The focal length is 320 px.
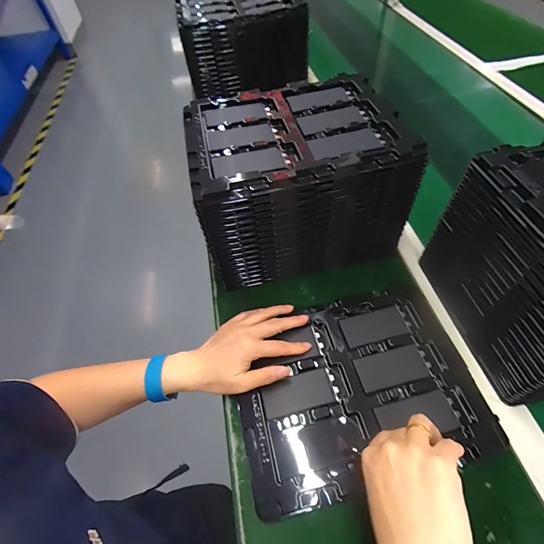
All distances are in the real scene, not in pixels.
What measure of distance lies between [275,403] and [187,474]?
0.362m

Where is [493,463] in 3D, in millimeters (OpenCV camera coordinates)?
(230, 199, 332)

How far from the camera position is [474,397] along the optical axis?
0.363m

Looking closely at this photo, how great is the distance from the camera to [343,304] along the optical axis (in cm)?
45.1

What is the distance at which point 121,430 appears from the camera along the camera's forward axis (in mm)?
592

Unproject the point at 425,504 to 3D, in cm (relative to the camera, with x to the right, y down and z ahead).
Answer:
(10.1, 15.3, 21.1)

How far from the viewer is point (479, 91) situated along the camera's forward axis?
773 mm

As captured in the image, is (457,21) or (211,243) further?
(457,21)

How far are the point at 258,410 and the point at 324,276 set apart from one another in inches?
8.42

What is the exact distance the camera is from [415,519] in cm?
20.8

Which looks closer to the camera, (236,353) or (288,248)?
(236,353)

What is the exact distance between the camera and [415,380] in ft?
1.259

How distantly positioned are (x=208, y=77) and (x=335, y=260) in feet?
1.849

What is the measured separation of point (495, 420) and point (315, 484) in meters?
0.207

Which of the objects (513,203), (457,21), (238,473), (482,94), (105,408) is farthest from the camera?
(457,21)

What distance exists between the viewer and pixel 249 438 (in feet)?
1.212

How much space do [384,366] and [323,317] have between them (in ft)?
0.322

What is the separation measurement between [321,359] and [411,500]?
0.202 m

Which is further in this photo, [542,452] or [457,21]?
[457,21]

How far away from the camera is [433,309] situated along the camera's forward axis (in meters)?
0.429

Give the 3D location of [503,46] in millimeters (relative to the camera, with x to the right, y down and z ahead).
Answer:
(770, -749, 1065)

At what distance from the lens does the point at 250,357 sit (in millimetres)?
381

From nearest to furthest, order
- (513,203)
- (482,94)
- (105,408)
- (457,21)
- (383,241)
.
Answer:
(513,203), (105,408), (383,241), (482,94), (457,21)
